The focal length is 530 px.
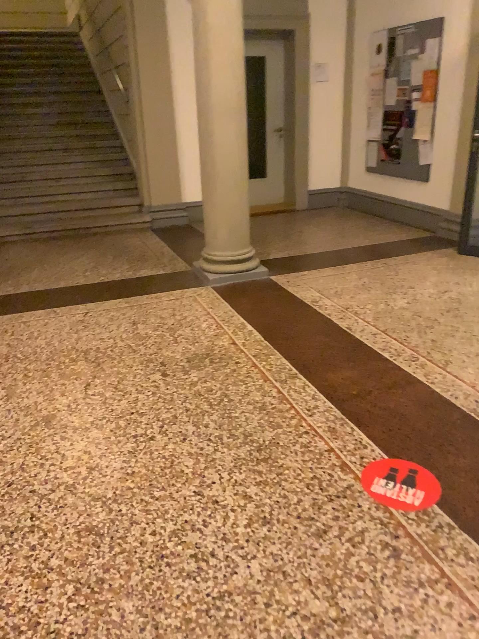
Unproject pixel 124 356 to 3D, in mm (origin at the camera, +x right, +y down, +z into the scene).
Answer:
(-670, 262, 3115)

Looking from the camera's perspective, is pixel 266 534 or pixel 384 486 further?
pixel 384 486

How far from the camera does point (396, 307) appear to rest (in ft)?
12.2

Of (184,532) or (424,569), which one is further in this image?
(184,532)

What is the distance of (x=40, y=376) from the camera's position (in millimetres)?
2908

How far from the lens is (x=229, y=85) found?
394cm

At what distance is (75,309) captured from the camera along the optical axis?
388 cm

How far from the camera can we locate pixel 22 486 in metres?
2.09

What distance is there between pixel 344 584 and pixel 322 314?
2.20m

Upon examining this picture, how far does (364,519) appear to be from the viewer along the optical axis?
1.88m

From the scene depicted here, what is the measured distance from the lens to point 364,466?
7.00ft

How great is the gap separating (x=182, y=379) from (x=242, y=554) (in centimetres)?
123

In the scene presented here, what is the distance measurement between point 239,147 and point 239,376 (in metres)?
2.08

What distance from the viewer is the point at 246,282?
14.2 ft

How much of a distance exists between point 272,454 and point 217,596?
71 centimetres

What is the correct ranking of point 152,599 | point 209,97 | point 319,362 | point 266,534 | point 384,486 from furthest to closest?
point 209,97 → point 319,362 → point 384,486 → point 266,534 → point 152,599

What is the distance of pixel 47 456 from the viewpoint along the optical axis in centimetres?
225

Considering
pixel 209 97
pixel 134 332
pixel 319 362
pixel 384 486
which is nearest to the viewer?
pixel 384 486

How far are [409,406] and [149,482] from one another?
1.27 m

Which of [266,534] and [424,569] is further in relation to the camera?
[266,534]

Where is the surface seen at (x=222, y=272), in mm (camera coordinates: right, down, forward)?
(-136, -334, 4367)

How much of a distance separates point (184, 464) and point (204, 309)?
1737 mm

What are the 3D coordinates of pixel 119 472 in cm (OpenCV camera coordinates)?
(-48, 65, 215)
